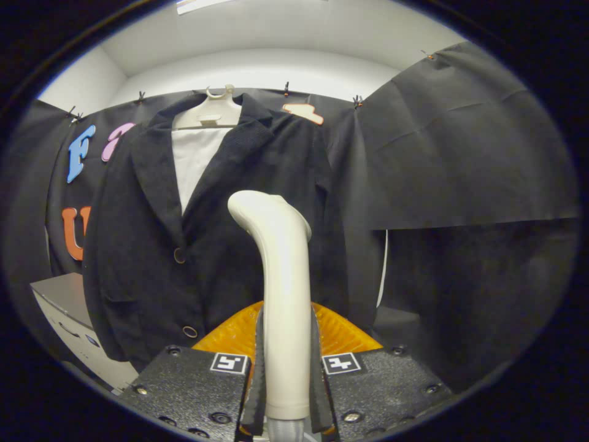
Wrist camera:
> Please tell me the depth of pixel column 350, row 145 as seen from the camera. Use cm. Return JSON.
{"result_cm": 87.1}
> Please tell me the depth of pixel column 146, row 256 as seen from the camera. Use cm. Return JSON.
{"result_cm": 20.3}
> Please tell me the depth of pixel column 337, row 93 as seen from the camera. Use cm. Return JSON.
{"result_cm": 89.7}
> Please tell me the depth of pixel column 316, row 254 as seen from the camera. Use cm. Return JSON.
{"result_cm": 27.1}
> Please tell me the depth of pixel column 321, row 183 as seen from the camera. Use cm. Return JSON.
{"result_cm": 29.4}
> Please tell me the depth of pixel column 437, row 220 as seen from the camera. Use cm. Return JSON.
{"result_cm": 48.1}
